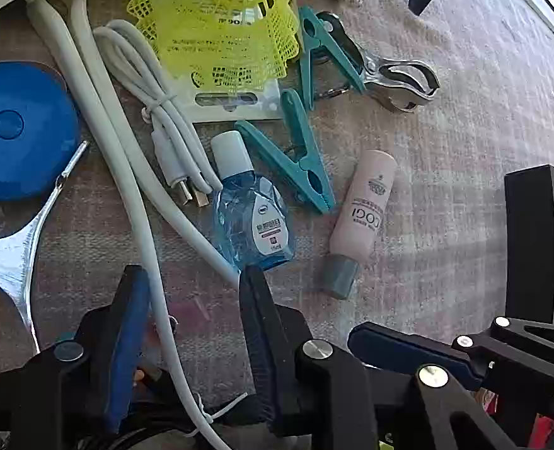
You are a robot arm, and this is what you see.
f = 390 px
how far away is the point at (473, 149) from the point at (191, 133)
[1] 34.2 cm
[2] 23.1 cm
2
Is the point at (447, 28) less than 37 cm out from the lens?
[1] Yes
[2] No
1
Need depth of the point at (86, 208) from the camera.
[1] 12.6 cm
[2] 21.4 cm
1
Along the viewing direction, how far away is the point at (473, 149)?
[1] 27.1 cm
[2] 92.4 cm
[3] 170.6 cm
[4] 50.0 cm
1
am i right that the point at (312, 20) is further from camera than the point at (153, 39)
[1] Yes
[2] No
1
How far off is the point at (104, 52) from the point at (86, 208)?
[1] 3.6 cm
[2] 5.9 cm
2
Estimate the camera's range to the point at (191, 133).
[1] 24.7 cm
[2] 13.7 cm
2
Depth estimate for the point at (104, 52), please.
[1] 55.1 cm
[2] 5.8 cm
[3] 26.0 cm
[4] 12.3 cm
4
